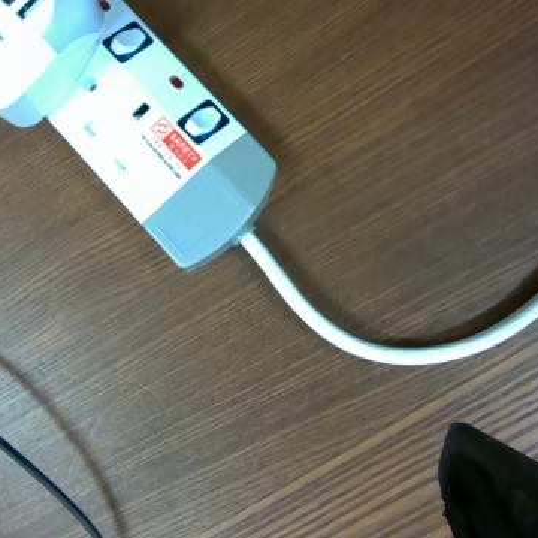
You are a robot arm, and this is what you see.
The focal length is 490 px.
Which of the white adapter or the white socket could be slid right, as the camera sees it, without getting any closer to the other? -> the white socket
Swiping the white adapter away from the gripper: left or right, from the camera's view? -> left
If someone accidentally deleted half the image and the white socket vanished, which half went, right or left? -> left
